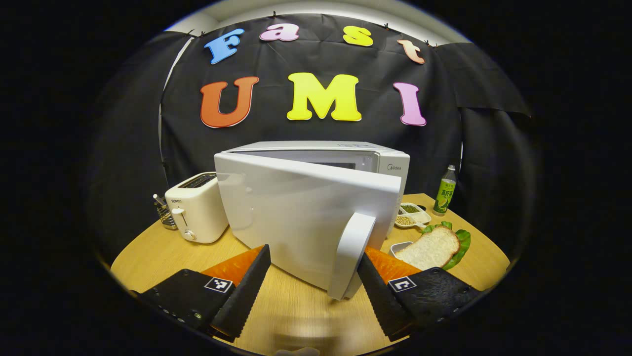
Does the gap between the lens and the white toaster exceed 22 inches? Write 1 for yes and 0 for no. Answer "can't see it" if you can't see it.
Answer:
0
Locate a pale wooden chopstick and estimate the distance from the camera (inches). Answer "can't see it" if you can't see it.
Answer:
can't see it
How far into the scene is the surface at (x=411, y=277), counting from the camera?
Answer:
Looks like 2.7 inches.
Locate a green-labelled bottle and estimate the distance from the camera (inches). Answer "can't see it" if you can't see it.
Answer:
(x=446, y=190), 15.4 inches
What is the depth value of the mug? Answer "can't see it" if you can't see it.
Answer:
can't see it
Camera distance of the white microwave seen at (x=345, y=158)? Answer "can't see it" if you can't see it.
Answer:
Its depth is about 11.8 inches.
